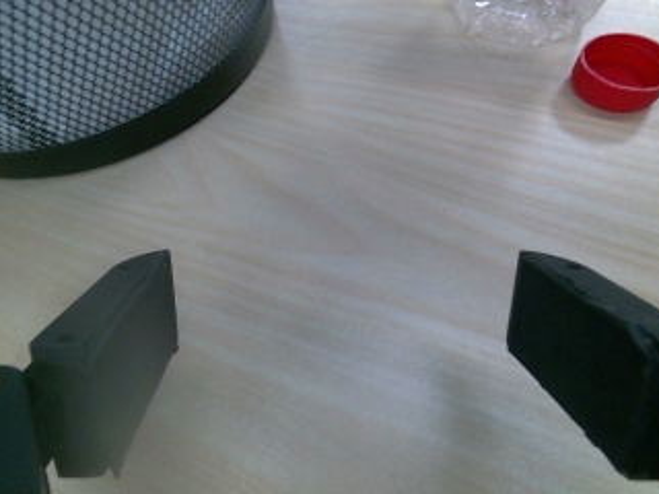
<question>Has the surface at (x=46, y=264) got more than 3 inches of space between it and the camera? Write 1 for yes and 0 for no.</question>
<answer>1</answer>
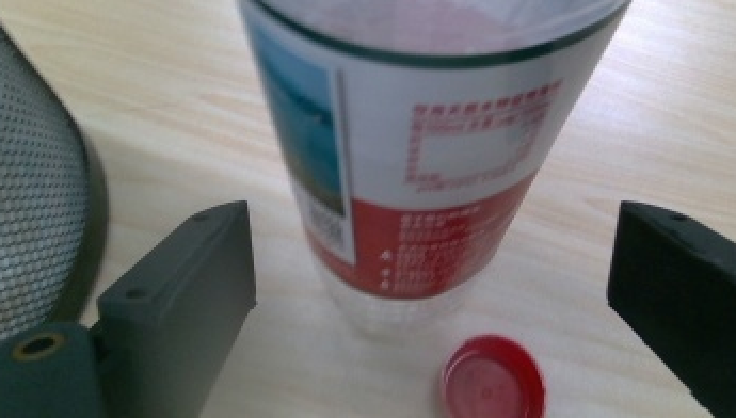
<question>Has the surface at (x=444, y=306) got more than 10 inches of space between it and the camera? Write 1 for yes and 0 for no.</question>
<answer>0</answer>
